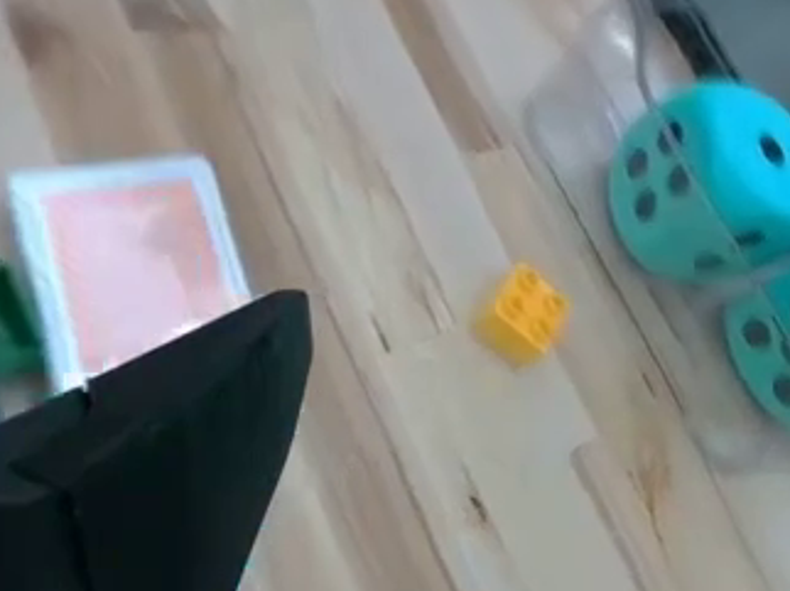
Can you confirm whether the small yellow brick at (523,310) is wider than 7.3 cm? Write 1 for yes and 0 for no. -> 0
To place the small yellow brick at (523,310) at the pink-backed card, which direction across the image would it travel, left or right? -> left
